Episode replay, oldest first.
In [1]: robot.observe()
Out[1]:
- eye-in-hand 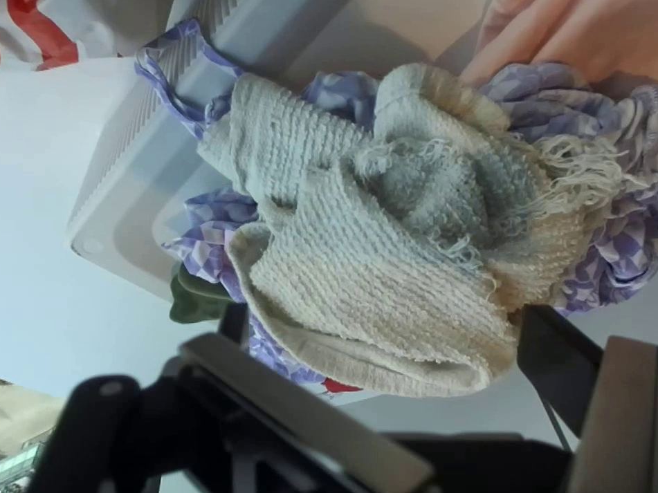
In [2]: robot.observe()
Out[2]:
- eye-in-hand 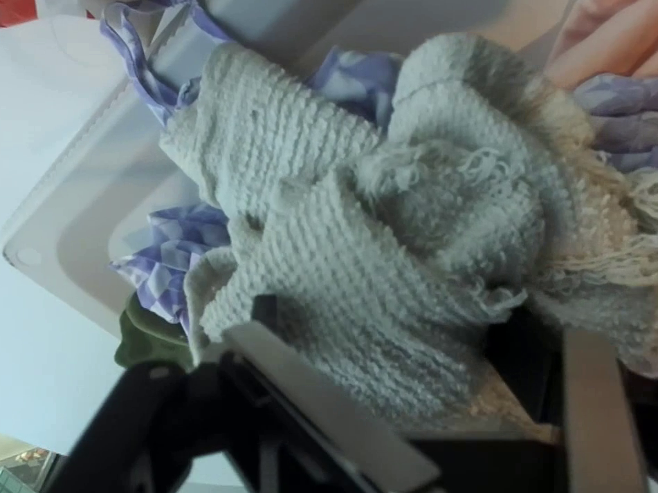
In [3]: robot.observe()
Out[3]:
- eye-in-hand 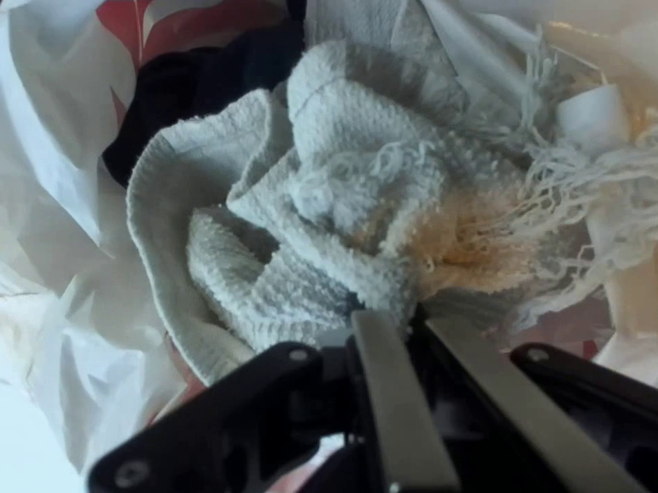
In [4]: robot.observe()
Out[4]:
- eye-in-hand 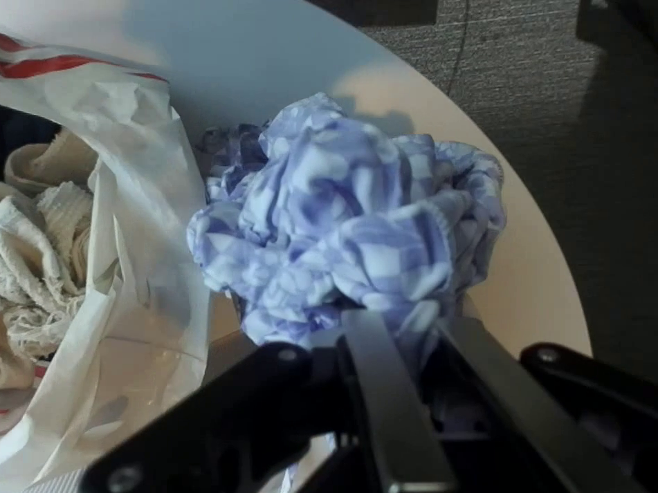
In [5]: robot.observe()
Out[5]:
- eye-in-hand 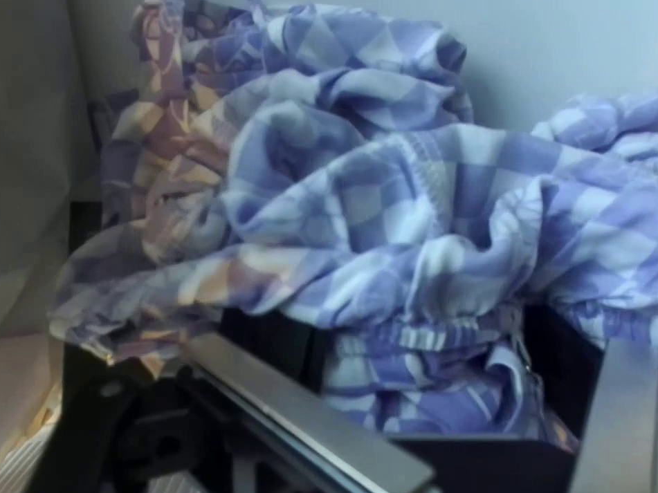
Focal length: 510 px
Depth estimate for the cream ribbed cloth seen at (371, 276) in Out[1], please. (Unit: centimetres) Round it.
22cm

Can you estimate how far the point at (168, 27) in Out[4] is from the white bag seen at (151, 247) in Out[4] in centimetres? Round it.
19cm

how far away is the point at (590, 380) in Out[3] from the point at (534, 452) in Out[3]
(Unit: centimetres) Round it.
3cm

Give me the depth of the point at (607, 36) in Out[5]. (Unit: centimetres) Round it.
18cm

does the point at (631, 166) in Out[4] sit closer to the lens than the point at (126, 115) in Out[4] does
no

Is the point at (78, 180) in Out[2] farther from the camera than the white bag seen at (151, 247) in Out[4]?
no

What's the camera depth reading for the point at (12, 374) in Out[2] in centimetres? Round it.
59cm

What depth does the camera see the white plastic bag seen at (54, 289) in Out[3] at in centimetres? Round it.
24cm

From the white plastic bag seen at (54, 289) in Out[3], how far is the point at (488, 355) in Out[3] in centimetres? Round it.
21cm

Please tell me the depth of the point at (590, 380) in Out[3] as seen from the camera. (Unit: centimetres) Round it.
10cm

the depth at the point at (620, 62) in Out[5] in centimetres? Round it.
18cm

